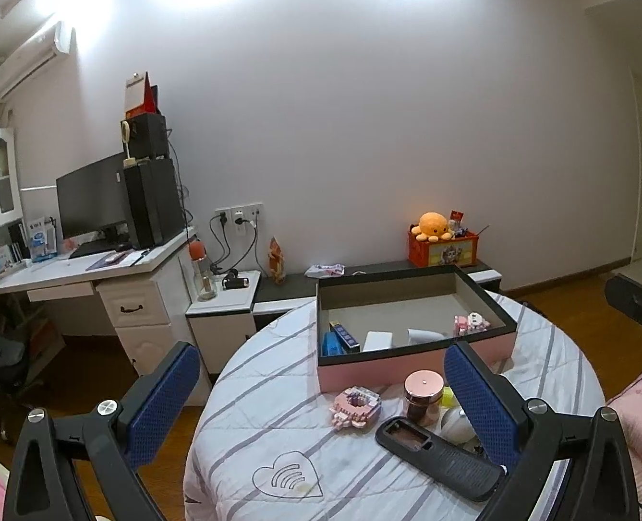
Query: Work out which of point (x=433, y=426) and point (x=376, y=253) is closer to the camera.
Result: point (x=433, y=426)
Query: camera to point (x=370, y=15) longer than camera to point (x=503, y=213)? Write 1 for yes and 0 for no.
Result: 0
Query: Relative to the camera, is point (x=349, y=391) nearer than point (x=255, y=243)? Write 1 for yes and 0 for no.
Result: 1
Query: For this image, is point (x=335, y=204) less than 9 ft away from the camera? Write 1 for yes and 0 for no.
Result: 1
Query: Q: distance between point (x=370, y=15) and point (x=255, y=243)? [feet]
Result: 4.5
